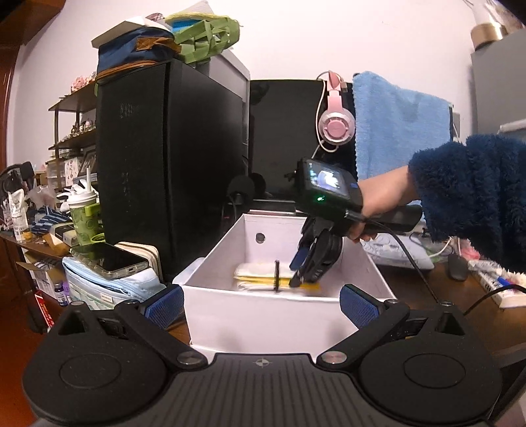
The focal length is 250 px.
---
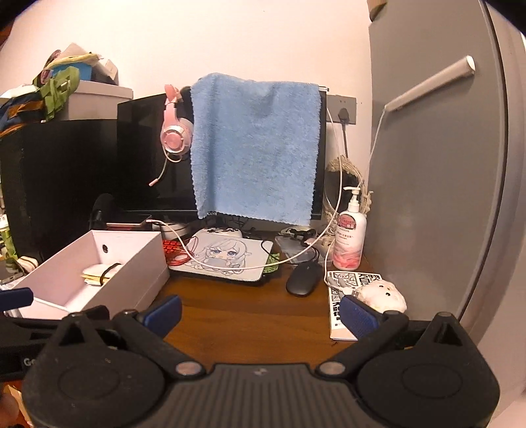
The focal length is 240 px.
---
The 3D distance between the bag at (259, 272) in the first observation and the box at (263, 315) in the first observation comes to 22.3 cm.
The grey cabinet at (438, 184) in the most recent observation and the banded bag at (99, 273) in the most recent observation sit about 69.6 cm from each other.
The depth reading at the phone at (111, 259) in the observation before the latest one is 32.6 cm.
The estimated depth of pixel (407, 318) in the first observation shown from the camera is 8.1 cm.
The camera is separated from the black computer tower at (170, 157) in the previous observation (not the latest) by 36.5 cm.
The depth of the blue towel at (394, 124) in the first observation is 54.2 cm.
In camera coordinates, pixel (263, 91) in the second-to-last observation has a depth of 59.8 cm.
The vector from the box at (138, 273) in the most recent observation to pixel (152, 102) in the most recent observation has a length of 48.5 cm.
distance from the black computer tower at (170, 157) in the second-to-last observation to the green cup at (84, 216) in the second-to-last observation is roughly 31.5 cm
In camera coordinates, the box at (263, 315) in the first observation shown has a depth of 22.0 cm.
